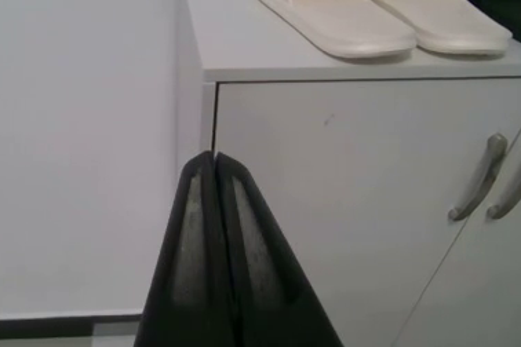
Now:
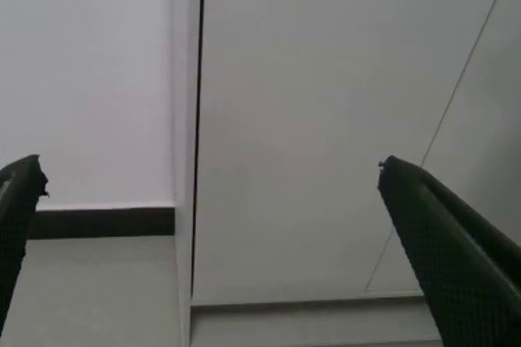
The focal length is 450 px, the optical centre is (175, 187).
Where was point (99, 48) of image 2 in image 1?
[111, 204]
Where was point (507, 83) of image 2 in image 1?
[453, 309]
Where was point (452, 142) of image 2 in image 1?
[409, 341]
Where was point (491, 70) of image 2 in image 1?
[439, 303]
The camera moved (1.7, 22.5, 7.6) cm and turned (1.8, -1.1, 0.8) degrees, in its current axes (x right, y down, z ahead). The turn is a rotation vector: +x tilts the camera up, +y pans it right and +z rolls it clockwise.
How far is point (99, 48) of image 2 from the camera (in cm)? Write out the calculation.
In image 1: (111, 204)
Lens distortion: small
With the camera's turn undone = (111, 204) rotated by (-1.8, 1.1, -0.8) degrees = (120, 219)
Shift in y = 219 - 48 = 171 px
Pixels from centre = 219 - 187 = 32 px
Depth = (focal length · move down - pixels from centre · move ahead) / shift = (450 · 22.5 - 32 · 7.6) / 171 = (10125 - 243.2) / 171 = 9881.8 / 171 = 57.8 cm
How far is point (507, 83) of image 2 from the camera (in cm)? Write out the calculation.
In image 1: (453, 309)
Lens distortion: too large to triangulate
Estimated depth ≈ 37.5 cm
